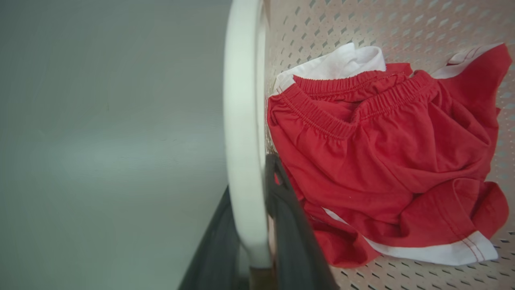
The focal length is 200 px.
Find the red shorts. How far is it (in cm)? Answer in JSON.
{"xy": [382, 153], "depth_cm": 14.9}
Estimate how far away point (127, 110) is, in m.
0.35
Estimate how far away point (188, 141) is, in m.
0.36
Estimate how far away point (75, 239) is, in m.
0.35
